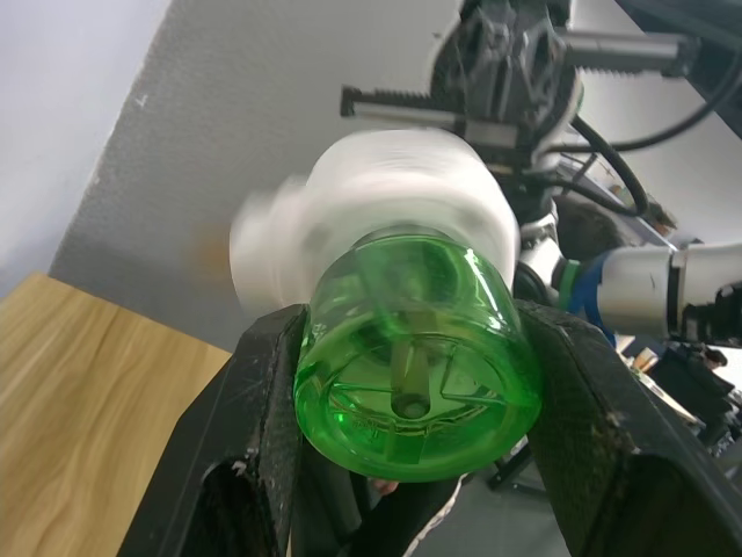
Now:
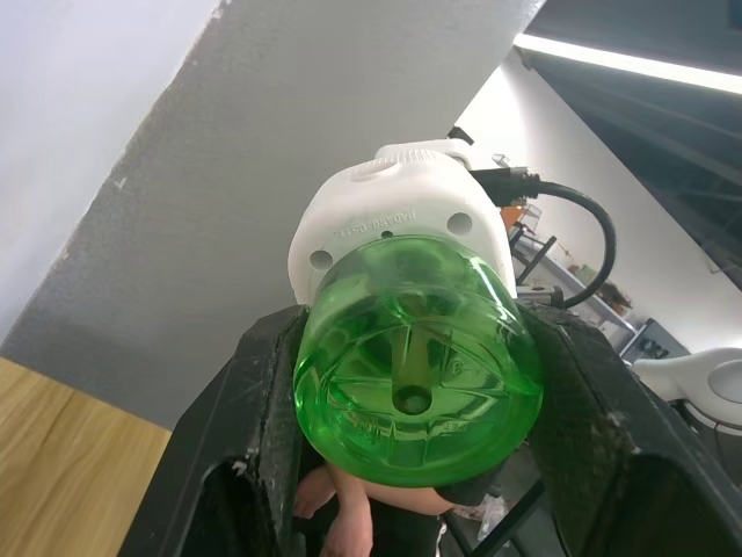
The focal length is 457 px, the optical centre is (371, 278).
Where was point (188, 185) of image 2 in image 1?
[210, 100]
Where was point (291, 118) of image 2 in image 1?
[313, 19]
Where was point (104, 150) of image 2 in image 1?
[121, 62]
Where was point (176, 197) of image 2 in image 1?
[200, 114]
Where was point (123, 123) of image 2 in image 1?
[137, 32]
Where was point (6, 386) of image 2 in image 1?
[55, 303]
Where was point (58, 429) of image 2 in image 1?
[108, 342]
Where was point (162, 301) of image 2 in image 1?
[195, 224]
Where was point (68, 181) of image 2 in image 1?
[89, 96]
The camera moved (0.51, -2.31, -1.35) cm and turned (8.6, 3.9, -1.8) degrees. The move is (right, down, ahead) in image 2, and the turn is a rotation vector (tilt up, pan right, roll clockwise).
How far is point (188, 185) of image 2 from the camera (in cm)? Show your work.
In image 1: (210, 100)
Lens distortion: small
Corrected for the turn = (210, 100) rotated by (-8.6, -3.9, 1.8) degrees = (187, 166)
Parallax in y = 166 - 185 = -19 px
Pixels from centre = 166 - 278 = -112 px
Depth = (focal length * move down - pixels from centre * move ahead) / parallax = (457 * (-2.31) - (-112) * (-1.35)) / (-19) = (-1055.67 - 151.2) / (-19) = -1206.87 / (-19) = 63.5 cm
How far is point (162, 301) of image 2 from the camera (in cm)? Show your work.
In image 1: (195, 224)
Lens distortion: small
Corrected for the turn = (195, 224) rotated by (-8.6, -3.9, 1.8) degrees = (160, 286)
Parallax in y = 286 - 301 = -15 px
Pixels from centre = 286 - 278 = 8 px
Depth = (focal length * move down - pixels from centre * move ahead) / parallax = (457 * (-2.31) - 8 * (-1.35)) / (-15) = (-1055.67 - (-10.8)) / (-15) = -1044.87 / (-15) = 69.7 cm
